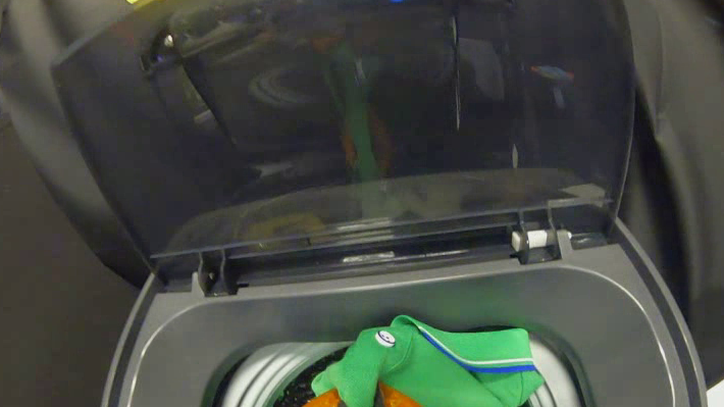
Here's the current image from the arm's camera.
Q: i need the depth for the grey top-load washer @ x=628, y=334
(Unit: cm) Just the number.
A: 14.9
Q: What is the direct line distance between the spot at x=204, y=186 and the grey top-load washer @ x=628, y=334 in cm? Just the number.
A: 30.4
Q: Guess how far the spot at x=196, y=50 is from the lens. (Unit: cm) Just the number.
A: 15.4
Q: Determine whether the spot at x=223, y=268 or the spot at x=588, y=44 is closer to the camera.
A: spot at x=588, y=44
